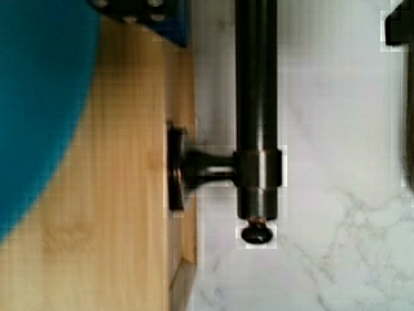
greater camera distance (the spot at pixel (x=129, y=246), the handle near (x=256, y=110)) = handle near (x=256, y=110)
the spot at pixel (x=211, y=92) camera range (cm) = 28.4
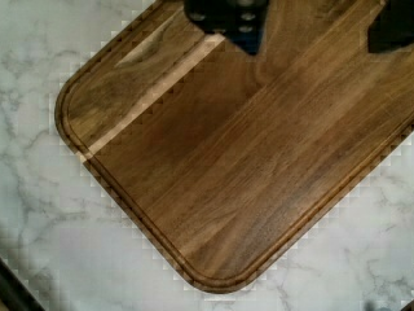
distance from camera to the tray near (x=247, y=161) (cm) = 44.2
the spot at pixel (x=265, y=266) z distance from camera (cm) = 42.5
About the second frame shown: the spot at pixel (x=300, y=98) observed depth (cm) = 44.5
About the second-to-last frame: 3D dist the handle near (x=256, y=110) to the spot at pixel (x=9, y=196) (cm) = 11.4
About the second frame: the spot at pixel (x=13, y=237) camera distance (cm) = 47.6
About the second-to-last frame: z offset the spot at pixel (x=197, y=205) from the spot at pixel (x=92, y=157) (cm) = 13.1
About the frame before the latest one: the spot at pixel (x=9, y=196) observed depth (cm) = 14.6
